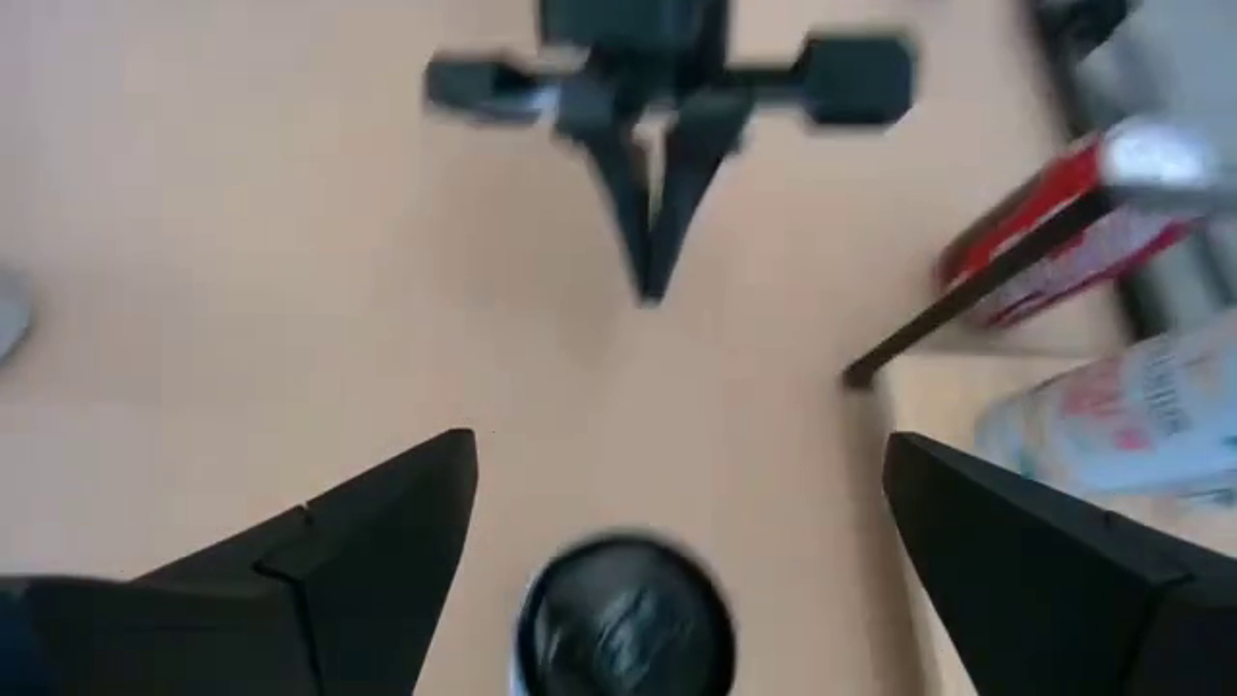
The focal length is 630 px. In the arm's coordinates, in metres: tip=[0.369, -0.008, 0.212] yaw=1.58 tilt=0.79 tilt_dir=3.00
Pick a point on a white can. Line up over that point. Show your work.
White can: pixel (1123, 428)
Spot straight below the gripper: (583, 568)
Offset right in the image: about 0.185 m
Offset up in the image: about 0.040 m
Image right, in the arm's axes = (cos(yaw), sin(yaw)) = (cos(1.58), sin(1.58)) = (-0.009, 1.000)
Image up, in the arm's axes = (-sin(yaw), cos(yaw)) = (-1.000, -0.009)
Move = offset right * image right + offset up * image up = 0.185 * (-0.009, 1.000) + 0.040 * (-1.000, -0.009) = (-0.042, 0.185) m
Goal = tip + move = (0.369, -0.008) + (-0.042, 0.185) = (0.327, 0.177) m
Length of the move = sqrt((-0.042)^2 + 0.185^2) = 0.190 m
Lined up already (within 0.02 m)? 0.190 >= 0.02, so no
